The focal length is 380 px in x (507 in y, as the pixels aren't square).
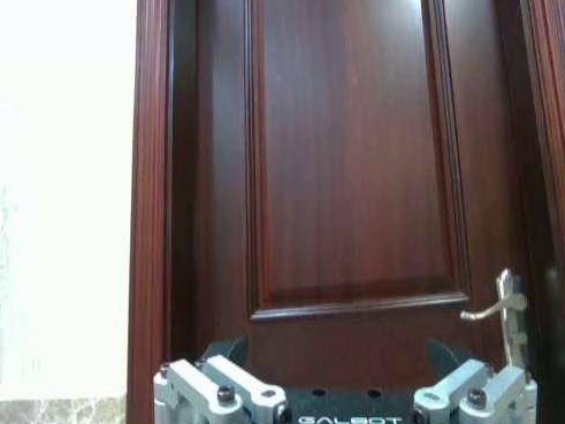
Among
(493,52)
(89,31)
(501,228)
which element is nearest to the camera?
(501,228)

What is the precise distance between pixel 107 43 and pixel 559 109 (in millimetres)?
939

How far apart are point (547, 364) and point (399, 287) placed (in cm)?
28.7

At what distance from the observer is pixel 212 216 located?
0.867 metres

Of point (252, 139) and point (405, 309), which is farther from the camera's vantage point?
point (252, 139)

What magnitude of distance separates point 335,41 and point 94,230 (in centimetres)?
60.9

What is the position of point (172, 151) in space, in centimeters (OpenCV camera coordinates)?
(-22.7, -9.5, 81.1)

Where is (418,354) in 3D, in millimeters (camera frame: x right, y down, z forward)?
(269, 211, 712)

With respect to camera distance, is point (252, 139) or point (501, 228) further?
point (252, 139)

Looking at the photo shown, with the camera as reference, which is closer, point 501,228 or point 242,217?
point 501,228

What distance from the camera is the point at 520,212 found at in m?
0.706

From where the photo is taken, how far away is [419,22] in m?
0.820

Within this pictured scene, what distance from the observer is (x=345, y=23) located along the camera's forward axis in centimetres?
86.3

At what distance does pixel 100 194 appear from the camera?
837 mm

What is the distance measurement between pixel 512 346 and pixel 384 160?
0.372 m

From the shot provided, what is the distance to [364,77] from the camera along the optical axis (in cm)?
83.1

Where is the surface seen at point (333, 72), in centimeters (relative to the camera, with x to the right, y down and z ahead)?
(11.7, -23.8, 85.1)

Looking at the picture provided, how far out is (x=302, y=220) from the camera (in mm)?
814

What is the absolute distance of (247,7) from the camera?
93.0 centimetres

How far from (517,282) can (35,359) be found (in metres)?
0.967

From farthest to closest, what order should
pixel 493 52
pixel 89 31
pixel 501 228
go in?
pixel 89 31 > pixel 493 52 > pixel 501 228

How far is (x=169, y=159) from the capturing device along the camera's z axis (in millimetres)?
804

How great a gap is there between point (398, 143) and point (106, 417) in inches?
27.79
